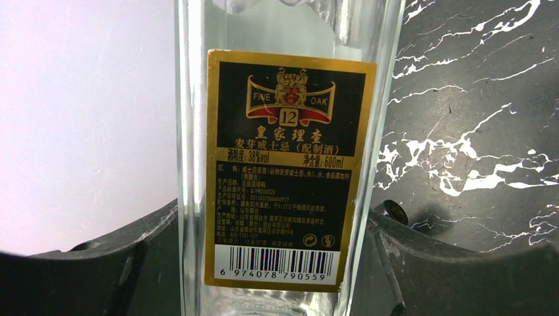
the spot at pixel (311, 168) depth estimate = 8.1 centimeters
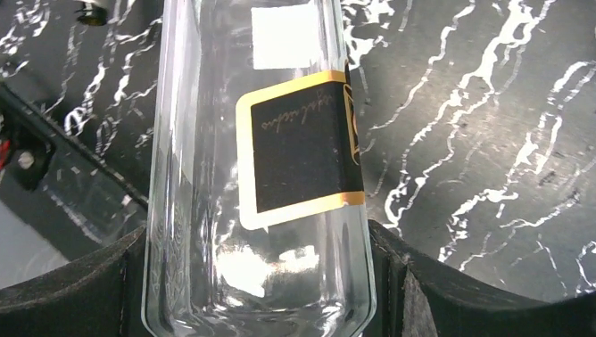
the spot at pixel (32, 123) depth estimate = 44.8 centimeters
